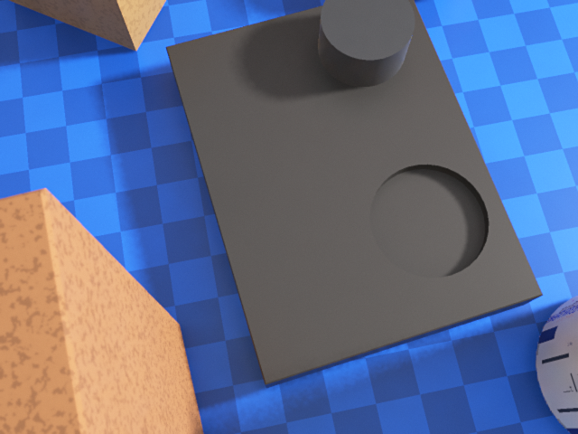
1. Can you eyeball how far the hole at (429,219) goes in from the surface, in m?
Around 0.005 m.
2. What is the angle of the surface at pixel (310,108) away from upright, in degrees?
Around 90°.
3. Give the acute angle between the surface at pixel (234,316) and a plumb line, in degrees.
Around 90°.
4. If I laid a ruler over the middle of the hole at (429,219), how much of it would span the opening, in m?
Around 0.049 m.
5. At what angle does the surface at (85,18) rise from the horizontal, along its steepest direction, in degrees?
Around 90°.
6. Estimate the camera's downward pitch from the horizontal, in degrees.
Around 72°.
